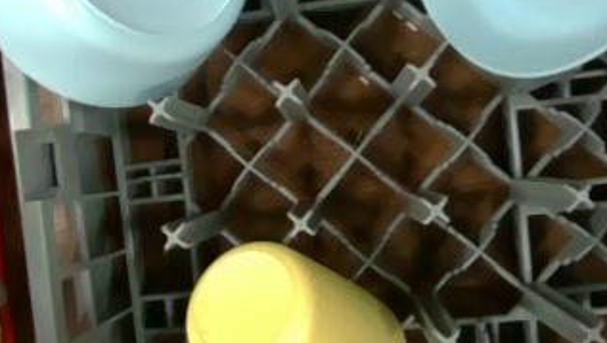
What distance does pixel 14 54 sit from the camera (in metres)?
0.234

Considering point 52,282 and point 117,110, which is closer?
point 52,282

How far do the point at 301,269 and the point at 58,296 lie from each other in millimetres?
104

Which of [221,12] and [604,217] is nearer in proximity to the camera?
[221,12]

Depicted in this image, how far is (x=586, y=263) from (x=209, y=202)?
19.5 cm

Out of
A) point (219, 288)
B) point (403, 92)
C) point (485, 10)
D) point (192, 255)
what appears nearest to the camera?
point (219, 288)

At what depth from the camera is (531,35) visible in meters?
0.241

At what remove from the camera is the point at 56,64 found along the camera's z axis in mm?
230

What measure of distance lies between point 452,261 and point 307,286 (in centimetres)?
11.8

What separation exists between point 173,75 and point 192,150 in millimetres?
88

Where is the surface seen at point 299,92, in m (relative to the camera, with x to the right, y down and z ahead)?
(-0.002, -0.032, 0.256)

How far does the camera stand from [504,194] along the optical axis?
32.4 cm

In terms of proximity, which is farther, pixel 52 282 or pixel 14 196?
pixel 14 196

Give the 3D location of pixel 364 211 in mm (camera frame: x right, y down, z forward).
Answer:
(32, 22, 336)

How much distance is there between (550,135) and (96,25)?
0.222 m

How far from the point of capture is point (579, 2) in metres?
0.220

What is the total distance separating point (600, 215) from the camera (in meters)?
0.311

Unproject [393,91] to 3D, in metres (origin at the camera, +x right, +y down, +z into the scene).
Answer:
(0.044, -0.040, 0.318)

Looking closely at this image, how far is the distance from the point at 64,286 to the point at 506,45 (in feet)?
0.674

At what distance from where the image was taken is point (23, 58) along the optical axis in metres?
0.232

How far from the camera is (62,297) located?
254mm

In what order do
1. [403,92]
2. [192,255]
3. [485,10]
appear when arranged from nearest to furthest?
[485,10] < [403,92] < [192,255]

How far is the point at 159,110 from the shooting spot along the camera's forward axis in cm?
24.6
